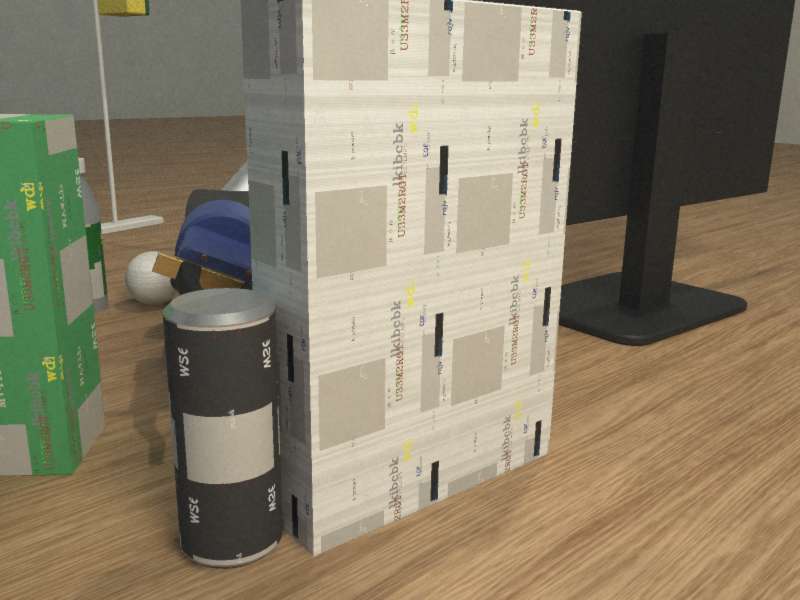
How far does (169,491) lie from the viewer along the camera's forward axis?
1.507 ft

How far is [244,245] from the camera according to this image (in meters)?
0.615

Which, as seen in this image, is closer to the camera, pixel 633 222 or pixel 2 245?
pixel 2 245

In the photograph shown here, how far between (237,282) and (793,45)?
302.4 cm

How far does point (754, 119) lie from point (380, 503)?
0.723m

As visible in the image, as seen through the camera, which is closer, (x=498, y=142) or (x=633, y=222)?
(x=498, y=142)

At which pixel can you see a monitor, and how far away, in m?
(652, 141), 0.751 m

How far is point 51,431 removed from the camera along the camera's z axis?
0.467 m

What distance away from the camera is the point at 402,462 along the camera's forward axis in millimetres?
424

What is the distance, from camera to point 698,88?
819 mm

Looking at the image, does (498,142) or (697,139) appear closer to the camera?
(498,142)

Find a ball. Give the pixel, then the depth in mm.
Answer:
(148, 281), 792 mm

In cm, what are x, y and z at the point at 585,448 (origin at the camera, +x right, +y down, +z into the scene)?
(12.5, 10.0, 52.0)

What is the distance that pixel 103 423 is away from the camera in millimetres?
536

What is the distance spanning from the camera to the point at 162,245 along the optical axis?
1.106 m

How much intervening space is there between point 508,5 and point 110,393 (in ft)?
1.346

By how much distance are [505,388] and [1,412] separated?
0.302 m

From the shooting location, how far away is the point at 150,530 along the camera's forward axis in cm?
42.0

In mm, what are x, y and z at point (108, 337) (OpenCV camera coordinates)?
(-273, 35, 722)
